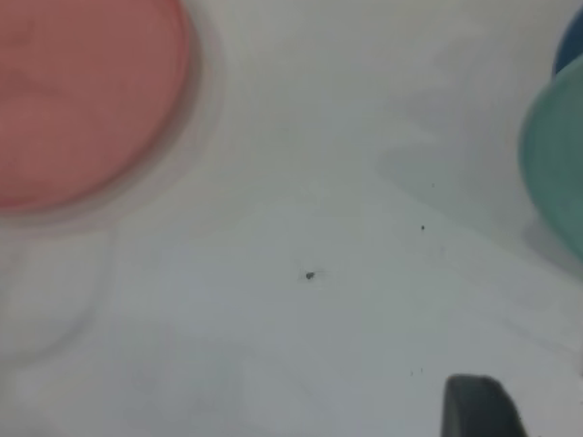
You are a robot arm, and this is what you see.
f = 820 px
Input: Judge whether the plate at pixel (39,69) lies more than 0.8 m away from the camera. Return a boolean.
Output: False
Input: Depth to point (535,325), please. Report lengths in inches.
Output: The camera is 15.7 in from point (535,325).
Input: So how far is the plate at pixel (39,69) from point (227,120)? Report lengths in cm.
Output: I'd say 13.2 cm.
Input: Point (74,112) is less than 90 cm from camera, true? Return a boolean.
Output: True
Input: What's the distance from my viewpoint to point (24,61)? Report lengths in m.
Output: About 0.526 m.
